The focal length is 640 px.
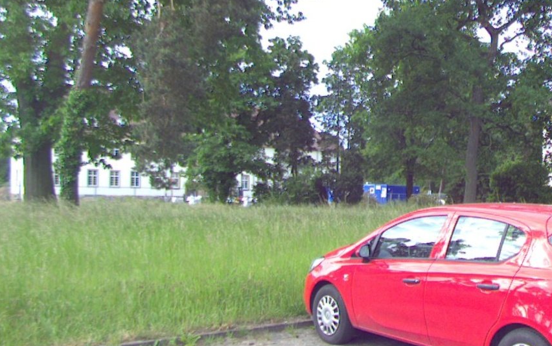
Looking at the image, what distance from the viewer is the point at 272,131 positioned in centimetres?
5510

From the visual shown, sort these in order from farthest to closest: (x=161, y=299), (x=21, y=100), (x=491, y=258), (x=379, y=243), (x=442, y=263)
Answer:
(x=21, y=100) > (x=161, y=299) > (x=379, y=243) > (x=442, y=263) > (x=491, y=258)

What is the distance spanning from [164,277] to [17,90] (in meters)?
21.4

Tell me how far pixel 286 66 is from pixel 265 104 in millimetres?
4305

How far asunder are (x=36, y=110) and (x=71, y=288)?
23.0 metres

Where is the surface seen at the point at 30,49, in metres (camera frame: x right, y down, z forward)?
(-8.96, -4.41, 26.03)

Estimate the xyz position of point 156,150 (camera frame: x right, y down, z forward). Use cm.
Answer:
(-397, -72, 2308)

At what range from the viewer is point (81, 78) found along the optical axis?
24583 mm

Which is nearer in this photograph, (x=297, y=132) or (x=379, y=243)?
(x=379, y=243)

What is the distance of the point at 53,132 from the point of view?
88.2 ft

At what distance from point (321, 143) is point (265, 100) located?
5.48 m

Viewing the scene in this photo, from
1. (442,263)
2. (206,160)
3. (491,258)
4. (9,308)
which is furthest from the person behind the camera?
(206,160)

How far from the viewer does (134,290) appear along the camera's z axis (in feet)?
23.8

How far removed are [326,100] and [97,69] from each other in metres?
25.8

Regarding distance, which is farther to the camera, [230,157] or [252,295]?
[230,157]

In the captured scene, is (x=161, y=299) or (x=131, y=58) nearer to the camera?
(x=161, y=299)

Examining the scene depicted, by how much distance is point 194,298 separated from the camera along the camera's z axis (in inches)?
294

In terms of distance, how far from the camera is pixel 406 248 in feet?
19.8

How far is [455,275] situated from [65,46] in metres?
23.9

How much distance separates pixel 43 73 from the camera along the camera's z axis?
86.8 ft

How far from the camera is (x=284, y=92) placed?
178 feet

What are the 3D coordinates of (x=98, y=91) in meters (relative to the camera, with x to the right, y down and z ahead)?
(-6.65, -2.99, 26.41)

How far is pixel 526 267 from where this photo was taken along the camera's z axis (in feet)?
15.1
